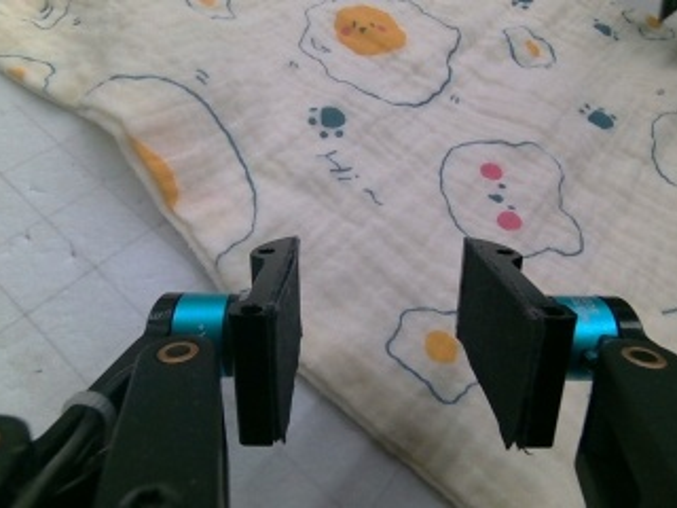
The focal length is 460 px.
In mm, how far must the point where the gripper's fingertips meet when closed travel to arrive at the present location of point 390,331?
21

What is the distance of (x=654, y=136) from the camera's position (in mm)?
206

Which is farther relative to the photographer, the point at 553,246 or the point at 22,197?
the point at 553,246

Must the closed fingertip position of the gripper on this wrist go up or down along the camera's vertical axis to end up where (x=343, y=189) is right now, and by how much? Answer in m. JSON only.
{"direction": "up", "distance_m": 0.028}

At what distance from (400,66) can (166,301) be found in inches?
6.36

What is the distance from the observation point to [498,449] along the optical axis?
0.11m

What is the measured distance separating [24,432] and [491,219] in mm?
143

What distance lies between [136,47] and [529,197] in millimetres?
157

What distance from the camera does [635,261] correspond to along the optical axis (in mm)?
159

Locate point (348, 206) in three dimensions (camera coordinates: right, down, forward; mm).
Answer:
(3, -16, 151)

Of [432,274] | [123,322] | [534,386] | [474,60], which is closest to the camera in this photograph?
[534,386]

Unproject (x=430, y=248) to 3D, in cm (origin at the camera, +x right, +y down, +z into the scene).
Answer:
(2.9, -0.2, 14.6)

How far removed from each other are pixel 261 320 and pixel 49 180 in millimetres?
107

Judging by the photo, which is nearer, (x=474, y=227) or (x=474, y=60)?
(x=474, y=227)

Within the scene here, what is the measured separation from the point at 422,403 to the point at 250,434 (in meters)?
0.06

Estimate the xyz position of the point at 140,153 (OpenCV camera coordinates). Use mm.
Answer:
(-61, -31, 140)

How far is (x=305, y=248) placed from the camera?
0.14 metres

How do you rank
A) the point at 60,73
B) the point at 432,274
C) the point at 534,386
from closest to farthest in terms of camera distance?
the point at 534,386
the point at 432,274
the point at 60,73

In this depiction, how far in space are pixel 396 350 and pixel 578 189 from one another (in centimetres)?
10.6

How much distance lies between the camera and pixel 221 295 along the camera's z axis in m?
0.08

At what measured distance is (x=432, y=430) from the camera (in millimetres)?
113

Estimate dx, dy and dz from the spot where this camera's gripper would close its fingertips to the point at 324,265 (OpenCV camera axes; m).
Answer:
(-0.014, -0.003, 0.023)

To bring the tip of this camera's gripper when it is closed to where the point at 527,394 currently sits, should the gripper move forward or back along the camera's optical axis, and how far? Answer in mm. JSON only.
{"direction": "back", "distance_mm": 42}

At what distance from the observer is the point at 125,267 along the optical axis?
12.5 centimetres

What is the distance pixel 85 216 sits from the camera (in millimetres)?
133

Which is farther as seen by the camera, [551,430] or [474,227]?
[474,227]

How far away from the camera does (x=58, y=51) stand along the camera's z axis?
0.552 ft
